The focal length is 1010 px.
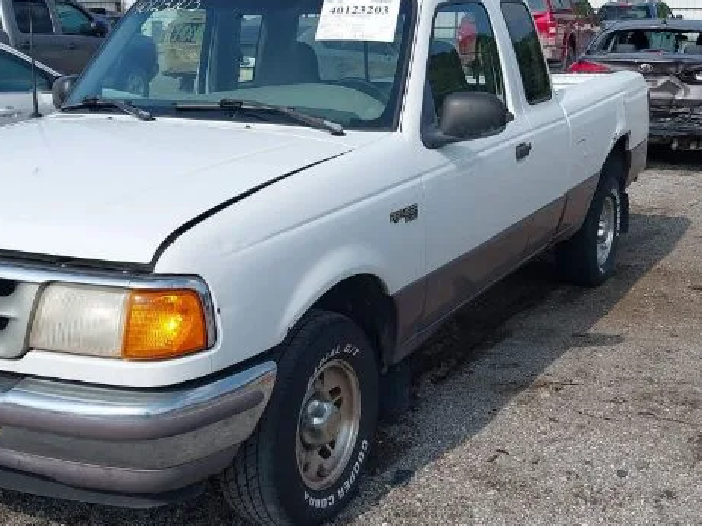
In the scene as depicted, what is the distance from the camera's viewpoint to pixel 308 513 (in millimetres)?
3451

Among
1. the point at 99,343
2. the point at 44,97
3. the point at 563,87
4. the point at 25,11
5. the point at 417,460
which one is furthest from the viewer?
the point at 25,11

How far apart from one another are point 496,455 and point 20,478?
1999 mm

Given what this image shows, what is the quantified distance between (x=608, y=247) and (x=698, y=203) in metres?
3.01

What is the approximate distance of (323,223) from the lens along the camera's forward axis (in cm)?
331

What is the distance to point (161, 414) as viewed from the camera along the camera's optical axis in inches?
109

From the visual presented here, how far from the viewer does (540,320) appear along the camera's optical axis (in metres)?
5.99

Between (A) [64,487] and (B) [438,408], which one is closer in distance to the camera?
(A) [64,487]

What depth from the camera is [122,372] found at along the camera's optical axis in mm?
2780

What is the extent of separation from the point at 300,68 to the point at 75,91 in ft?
3.70

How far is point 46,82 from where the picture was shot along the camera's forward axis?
9.65 m

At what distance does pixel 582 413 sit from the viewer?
4.63 metres

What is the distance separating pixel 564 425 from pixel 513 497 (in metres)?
0.76

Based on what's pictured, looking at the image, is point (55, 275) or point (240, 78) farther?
point (240, 78)

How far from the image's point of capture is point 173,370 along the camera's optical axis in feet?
9.14

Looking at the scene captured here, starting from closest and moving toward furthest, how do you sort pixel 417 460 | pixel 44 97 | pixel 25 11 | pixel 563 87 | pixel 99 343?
pixel 99 343 < pixel 417 460 < pixel 563 87 < pixel 44 97 < pixel 25 11

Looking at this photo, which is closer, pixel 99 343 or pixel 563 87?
pixel 99 343

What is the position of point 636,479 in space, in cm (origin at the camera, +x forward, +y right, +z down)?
(397, 112, 86)

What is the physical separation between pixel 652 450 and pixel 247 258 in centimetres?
216

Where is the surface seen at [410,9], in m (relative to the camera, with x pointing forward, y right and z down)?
(4.23, 0.25, -1.05)

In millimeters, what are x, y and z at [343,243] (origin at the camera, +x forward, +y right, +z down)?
(3408, -26, -66)

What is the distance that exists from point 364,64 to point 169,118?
83 centimetres

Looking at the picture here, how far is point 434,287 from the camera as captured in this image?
13.6 feet
